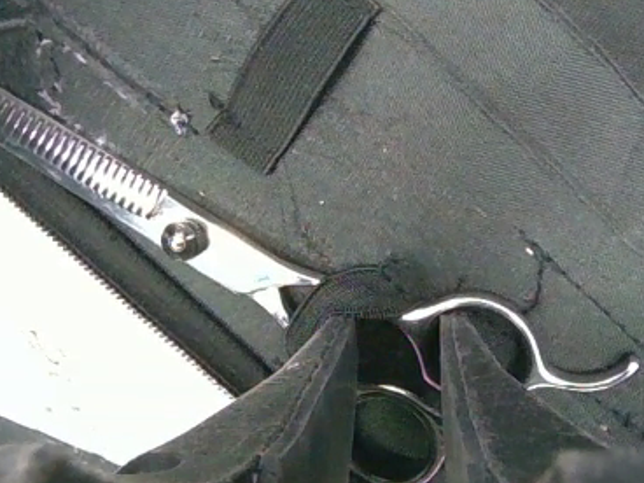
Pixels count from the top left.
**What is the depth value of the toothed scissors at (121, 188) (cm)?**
16.3 cm

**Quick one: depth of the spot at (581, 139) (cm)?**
12.9 cm

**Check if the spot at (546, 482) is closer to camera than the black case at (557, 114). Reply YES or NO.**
YES

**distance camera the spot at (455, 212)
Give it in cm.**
14.2 cm

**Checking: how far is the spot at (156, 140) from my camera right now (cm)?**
16.1 cm

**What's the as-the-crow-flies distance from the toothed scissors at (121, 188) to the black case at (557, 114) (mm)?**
97 mm

